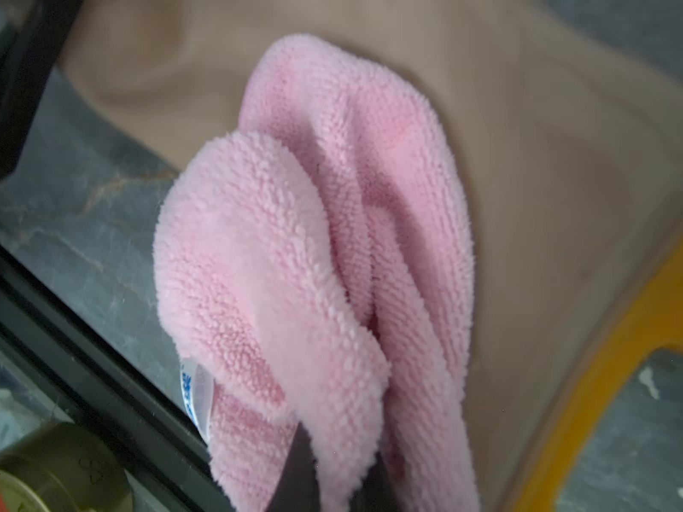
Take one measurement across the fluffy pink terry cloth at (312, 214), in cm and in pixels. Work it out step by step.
Physical size ≈ 12.7 cm
Endpoints: (309, 35), (318, 481)
Size in the image = √((318 - 309)² + (481 - 35)²) = 446 px
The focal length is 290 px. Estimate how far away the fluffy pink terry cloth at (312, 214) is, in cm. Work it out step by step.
Distance from the camera = focal length × physical size / size in the image = 290 × 12.7 / 446 = 8.3 cm
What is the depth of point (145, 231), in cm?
18.1
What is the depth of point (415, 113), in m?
0.101
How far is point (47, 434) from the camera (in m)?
0.189
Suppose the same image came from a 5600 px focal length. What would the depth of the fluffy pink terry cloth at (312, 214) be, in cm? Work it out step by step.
Distance from the camera = focal length × physical size / size in the image = 5600 × 12.7 / 446 = 159.5 cm
